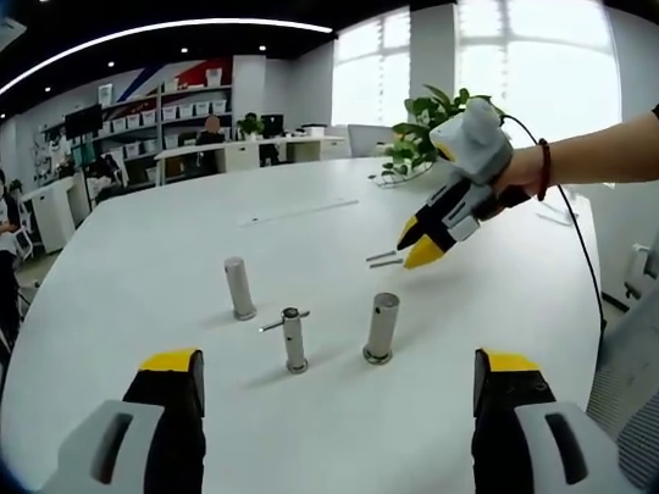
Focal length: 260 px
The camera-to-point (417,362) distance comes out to 205 millimetres.
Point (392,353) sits 216 millimetres from the camera.
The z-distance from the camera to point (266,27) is 3562 millimetres.
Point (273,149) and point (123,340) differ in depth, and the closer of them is point (123,340).
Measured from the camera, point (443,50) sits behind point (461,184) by 1800 millimetres.
